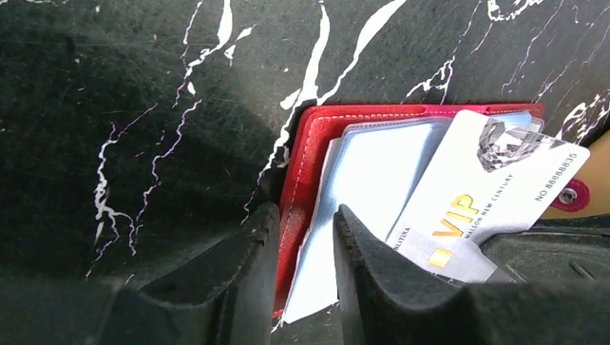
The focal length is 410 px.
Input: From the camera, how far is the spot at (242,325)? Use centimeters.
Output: Close to 6.6 cm.
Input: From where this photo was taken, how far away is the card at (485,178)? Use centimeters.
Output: That's 16.7 cm.
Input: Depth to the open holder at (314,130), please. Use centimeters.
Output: 13.6 cm or so.
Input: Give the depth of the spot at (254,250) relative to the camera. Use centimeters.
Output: It's about 9.6 cm away.
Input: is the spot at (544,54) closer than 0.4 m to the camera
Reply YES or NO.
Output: YES
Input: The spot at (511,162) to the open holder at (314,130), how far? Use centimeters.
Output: The distance is about 8.3 cm.
